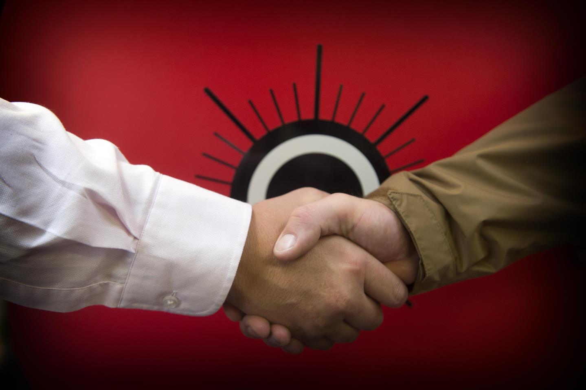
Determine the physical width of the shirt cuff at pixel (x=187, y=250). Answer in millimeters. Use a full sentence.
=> The breadth of the shirt cuff at pixel (x=187, y=250) is about 106 mm.
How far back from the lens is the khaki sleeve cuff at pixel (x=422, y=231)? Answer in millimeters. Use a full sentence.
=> The khaki sleeve cuff at pixel (x=422, y=231) has a depth from the camera of 373 mm.
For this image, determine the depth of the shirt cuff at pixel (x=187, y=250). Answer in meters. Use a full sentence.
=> Along the camera's viewing axis, the shirt cuff at pixel (x=187, y=250) is 0.324 m out.
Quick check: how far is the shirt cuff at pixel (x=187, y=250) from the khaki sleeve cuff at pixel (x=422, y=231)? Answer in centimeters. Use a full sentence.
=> The real-world distance between the shirt cuff at pixel (x=187, y=250) and the khaki sleeve cuff at pixel (x=422, y=231) is approximately 20.7 cm.
